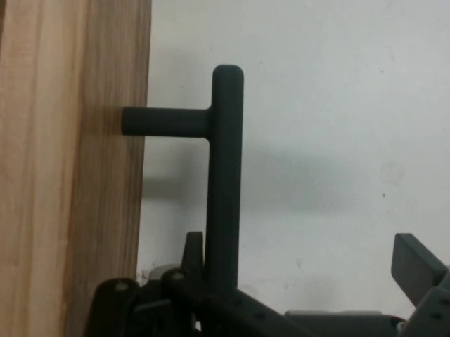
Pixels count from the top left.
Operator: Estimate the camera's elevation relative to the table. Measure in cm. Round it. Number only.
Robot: 26
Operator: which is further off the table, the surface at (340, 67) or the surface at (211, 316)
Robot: surface at (211, 316)
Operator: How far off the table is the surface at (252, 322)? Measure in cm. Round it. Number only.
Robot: 16
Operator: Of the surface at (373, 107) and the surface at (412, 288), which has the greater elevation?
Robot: surface at (412, 288)
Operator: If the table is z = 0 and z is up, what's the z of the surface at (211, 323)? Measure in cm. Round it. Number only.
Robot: 15
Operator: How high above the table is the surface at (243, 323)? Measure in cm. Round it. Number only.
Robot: 16
